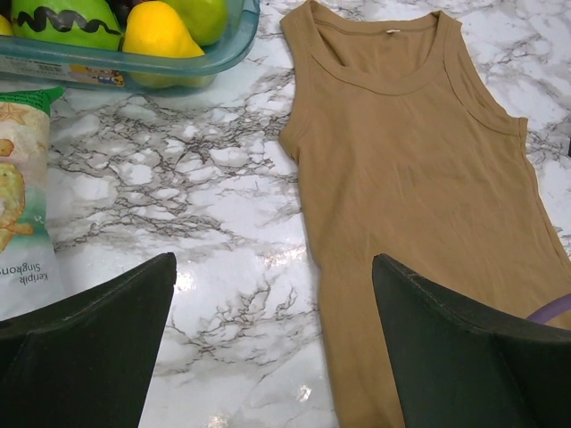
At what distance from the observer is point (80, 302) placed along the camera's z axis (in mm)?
92

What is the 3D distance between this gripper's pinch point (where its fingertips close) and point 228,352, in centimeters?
20.7

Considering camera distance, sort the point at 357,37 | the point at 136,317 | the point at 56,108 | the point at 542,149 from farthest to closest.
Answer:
the point at 542,149 > the point at 357,37 > the point at 56,108 > the point at 136,317

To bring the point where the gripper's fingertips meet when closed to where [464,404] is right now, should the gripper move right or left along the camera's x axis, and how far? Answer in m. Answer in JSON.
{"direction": "right", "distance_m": 0.044}

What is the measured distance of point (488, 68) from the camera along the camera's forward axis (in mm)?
515

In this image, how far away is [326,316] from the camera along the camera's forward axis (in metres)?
0.35

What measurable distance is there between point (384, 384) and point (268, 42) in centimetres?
40.4

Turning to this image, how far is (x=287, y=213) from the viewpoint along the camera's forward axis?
1.218 ft

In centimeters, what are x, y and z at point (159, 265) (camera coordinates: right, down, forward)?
(-4.9, 1.8, 13.2)

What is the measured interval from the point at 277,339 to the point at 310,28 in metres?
0.36

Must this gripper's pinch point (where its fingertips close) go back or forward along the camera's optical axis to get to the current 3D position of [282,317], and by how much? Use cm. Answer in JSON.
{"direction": "forward", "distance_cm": 19.2}

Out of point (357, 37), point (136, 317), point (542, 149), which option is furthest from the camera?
point (542, 149)

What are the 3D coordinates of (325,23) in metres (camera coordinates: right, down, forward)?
(0.047, -0.247, 0.439)

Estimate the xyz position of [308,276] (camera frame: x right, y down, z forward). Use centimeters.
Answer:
(2.1, 6.0, 35.9)

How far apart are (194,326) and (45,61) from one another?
24.9cm

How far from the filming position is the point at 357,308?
0.36 m

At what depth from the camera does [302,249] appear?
0.36 metres

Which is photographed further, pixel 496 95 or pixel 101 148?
pixel 496 95

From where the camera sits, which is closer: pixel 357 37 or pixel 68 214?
pixel 68 214

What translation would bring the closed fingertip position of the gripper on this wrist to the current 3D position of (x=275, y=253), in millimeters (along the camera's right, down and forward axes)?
(-6, 17, 207)

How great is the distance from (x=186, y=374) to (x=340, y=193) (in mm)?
233

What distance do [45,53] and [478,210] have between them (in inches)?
18.52

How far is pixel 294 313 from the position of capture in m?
0.35

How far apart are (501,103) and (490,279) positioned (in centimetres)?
26.6

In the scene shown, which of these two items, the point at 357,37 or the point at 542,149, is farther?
the point at 542,149

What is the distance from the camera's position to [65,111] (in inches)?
13.29

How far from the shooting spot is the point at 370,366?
0.34 metres
